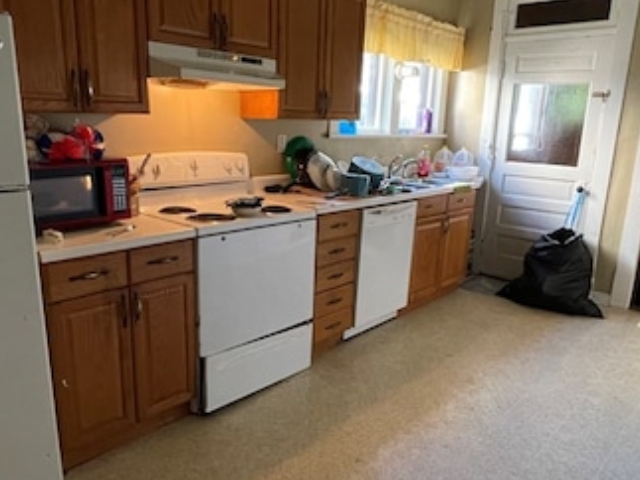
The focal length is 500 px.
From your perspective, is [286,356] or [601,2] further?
[601,2]

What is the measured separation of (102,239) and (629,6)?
382 centimetres

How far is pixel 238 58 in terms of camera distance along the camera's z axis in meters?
2.43

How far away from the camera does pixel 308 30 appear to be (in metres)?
2.84

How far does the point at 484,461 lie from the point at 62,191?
2033 mm

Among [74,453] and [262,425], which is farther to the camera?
[262,425]

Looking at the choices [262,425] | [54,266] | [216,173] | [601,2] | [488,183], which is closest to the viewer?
[54,266]

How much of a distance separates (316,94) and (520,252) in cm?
241

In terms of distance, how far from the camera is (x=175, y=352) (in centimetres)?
217

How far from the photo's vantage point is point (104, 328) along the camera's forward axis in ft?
6.23

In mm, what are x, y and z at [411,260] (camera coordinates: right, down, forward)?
(621, 148, 3492)

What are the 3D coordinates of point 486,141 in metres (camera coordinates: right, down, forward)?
(1.42, -0.84, 4.39)

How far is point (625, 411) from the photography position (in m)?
2.51

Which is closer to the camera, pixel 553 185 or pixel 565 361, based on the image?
pixel 565 361

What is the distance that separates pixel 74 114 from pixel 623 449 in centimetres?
280

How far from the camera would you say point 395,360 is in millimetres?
2986

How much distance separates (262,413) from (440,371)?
1.07m

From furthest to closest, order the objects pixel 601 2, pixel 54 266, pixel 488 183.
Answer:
1. pixel 488 183
2. pixel 601 2
3. pixel 54 266

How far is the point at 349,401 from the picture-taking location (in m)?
2.52

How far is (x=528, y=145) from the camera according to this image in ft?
13.9

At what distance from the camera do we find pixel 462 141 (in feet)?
15.0

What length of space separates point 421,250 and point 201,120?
5.76 feet

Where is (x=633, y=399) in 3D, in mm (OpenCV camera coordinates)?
(1604, 824, 2624)
